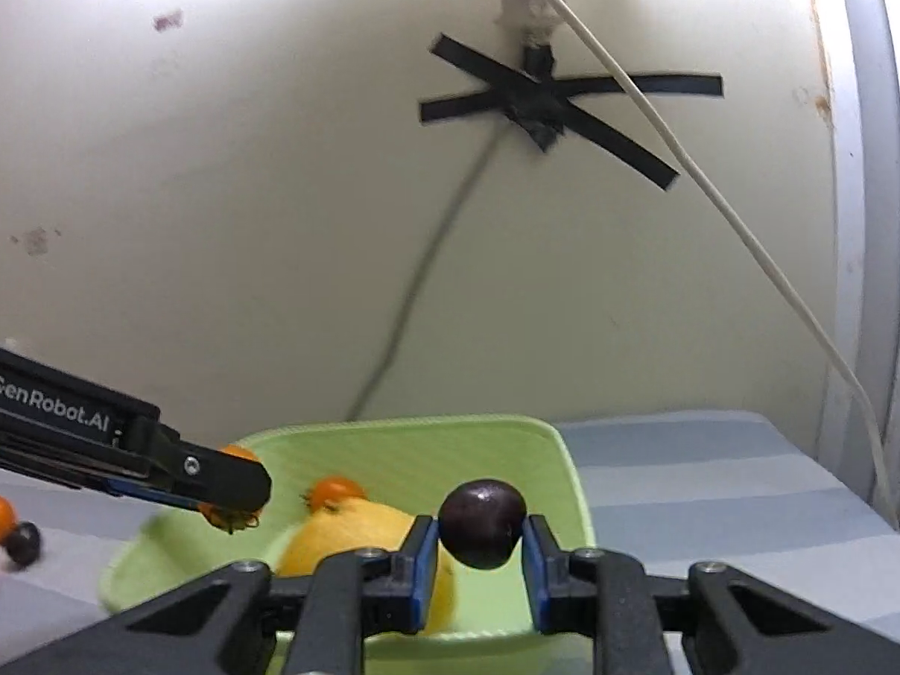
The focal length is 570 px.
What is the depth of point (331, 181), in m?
0.39
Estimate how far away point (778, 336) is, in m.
0.41
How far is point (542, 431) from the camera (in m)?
0.27
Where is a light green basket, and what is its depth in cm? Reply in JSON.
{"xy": [405, 462], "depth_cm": 29.5}
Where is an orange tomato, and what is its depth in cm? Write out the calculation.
Pixel: (339, 483)
Edges: (305, 499), (358, 484)
Size in pixels = √((358 − 305)² + (499 − 484)²) = 55 px
Actual size ≈ 2.8 cm
Depth = focal length × actual size ÷ size in pixels = 570 × 2.8 ÷ 55 = 29.0 cm
